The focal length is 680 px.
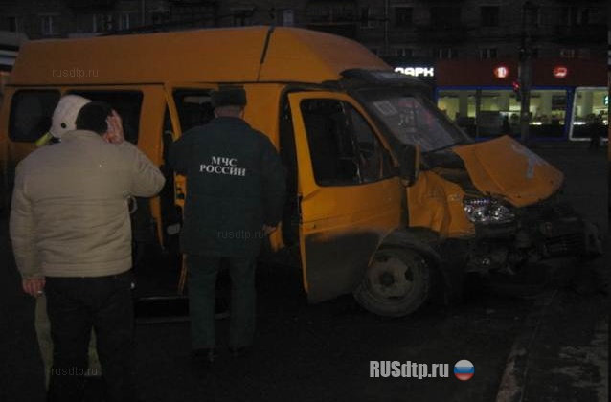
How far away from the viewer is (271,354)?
4.90 m

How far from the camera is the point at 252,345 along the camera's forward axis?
4.95m

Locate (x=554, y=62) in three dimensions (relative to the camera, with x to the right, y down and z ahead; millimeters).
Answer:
(13522, -7530, 37000)

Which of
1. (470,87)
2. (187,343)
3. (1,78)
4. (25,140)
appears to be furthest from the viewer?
(470,87)

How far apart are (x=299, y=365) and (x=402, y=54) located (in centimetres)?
4156

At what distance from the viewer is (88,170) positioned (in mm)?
3191

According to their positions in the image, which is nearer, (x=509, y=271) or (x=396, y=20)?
(x=509, y=271)

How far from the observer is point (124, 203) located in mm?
3367

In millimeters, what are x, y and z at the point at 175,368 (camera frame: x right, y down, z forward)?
(-882, 1142, 4621)

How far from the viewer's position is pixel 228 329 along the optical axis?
5.41m

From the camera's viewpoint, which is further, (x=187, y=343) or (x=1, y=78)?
(x=1, y=78)

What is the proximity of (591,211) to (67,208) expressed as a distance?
10.1 metres

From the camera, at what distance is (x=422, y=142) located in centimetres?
601

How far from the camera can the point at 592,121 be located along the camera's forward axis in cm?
3506

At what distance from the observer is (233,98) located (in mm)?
4488

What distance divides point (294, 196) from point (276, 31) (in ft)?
4.84

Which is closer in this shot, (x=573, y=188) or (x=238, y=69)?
(x=238, y=69)

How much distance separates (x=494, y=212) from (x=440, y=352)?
135cm

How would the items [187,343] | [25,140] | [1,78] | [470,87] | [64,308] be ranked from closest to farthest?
[64,308]
[187,343]
[25,140]
[1,78]
[470,87]

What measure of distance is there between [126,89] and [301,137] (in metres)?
2.25

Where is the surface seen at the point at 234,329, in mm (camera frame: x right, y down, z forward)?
(-492, 889, 4691)

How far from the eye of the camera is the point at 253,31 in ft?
19.7

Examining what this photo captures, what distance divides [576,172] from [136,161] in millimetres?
18083
